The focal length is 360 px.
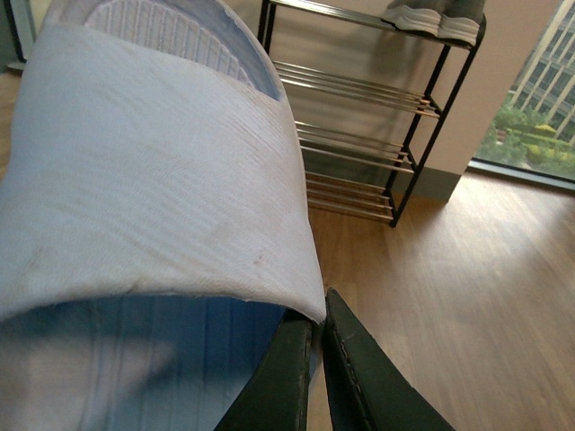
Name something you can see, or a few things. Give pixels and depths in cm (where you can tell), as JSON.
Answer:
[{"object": "rack", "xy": [359, 139]}, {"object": "pale-blue slide slipper", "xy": [154, 189], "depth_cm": 7.2}]

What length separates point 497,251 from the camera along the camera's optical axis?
1.069m

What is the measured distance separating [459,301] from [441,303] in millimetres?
54

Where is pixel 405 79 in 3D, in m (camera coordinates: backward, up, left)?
(-1.006, 0.397, -0.333)

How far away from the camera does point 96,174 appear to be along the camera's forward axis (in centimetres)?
7.2

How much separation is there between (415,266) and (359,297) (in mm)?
220

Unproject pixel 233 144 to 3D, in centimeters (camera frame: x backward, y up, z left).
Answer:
(-8.9, 1.9, 1.4)

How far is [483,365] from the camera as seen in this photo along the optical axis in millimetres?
716

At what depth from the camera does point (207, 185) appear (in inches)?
3.07

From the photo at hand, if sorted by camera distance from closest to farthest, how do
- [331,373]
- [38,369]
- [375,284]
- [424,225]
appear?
[331,373]
[38,369]
[375,284]
[424,225]

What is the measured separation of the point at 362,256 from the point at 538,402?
1.473 ft

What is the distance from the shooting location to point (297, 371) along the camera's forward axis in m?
0.067

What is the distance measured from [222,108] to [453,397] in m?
0.730

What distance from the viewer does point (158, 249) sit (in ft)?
0.218

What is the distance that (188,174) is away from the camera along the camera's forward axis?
7.7 cm

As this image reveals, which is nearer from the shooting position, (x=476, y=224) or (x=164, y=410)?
(x=164, y=410)

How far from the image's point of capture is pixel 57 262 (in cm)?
6.2

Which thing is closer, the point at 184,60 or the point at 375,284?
the point at 184,60
